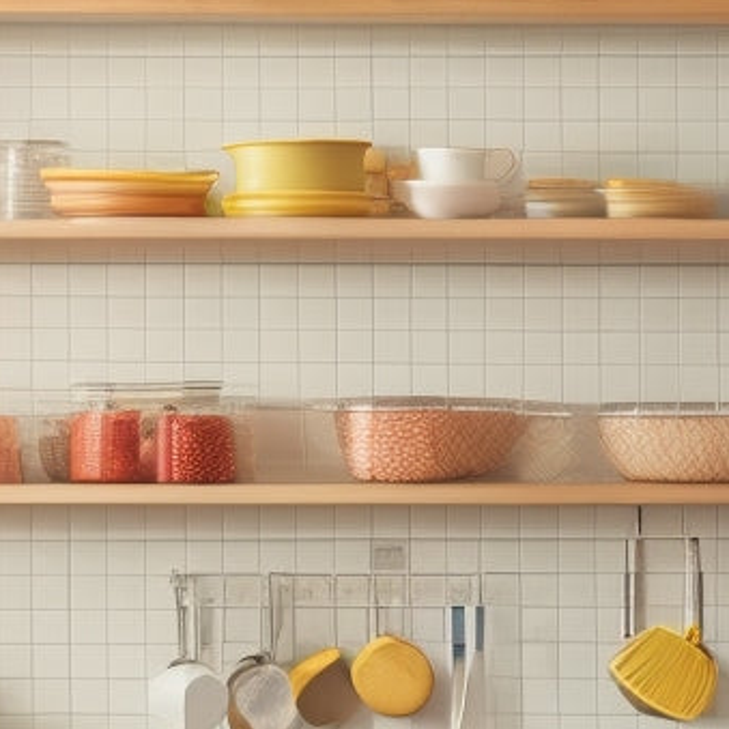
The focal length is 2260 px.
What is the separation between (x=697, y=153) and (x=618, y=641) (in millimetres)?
819

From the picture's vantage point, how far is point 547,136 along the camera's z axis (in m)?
3.76

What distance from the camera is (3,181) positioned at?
3630 millimetres

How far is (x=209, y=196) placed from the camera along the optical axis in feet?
12.4

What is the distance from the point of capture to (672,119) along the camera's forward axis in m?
3.75

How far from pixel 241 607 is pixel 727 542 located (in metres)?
0.81

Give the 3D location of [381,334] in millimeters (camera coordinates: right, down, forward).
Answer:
(29, -50, 3761)

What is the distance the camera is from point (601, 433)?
360 cm

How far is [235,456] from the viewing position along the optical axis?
3.57 m

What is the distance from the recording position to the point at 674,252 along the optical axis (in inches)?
144

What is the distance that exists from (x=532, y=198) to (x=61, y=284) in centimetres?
81

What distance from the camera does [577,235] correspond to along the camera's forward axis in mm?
3457

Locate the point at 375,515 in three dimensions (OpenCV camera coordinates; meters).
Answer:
(0.02, 0.25, 3.75)

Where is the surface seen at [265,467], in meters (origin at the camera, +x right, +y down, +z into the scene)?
(-0.16, 0.17, 3.76)

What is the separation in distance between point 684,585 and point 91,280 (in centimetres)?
111

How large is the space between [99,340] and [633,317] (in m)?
0.89

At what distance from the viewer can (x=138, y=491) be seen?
3.51 m

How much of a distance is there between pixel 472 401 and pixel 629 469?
270 millimetres
